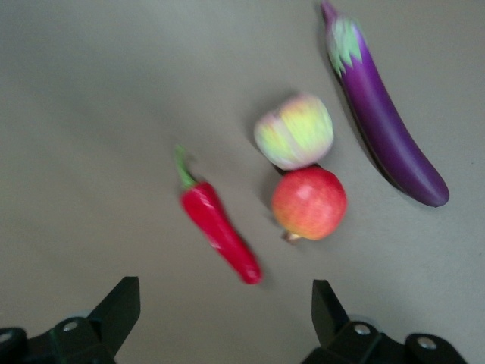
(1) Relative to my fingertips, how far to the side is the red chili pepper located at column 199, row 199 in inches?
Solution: left: 1.7 inches
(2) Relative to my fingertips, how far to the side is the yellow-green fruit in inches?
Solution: right: 2.2 inches
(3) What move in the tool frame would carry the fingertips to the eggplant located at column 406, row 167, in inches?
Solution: right: 7.2 inches, up: 2.7 inches, forward: 6.0 inches
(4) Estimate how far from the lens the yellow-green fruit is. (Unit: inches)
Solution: ~10.9 inches
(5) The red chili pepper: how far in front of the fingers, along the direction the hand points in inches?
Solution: ~7.0 inches
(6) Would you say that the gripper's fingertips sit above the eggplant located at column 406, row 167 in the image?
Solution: no
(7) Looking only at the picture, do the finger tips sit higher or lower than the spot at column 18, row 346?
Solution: higher
